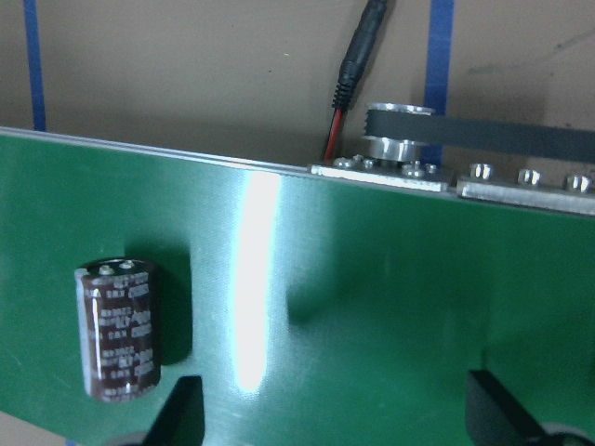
Is it the case that the spot at (51, 84) is closer to the camera than the spot at (324, 44)? (Y/N) N
How far apart, point to point, are the spot at (524, 261) and the spot at (169, 317) (cm)? Roughly is fine. Answer in a sentence. They're about 14cm apart.
For this photo, is the spot at (524, 261) or the spot at (169, 317) closer to the camera? Answer in a sentence. The spot at (524, 261) is nearer the lens.
camera to the spot at (240, 257) distance pls
Give it in cm. Roughly is fine. Tell me briefly. 17cm from the camera.
From the camera, how far is the spot at (557, 176) (cm)? Roughly is fine. Tell me briefly. Estimated at 18cm.
Let me know the depth of the spot at (217, 312). Give it in cm. Roughly is fine. Tell me briefly. Around 18cm.
dist the spot at (51, 84) to the spot at (557, 176) (cm)? Roughly is fine. Tell me briefly. Looks like 28cm.
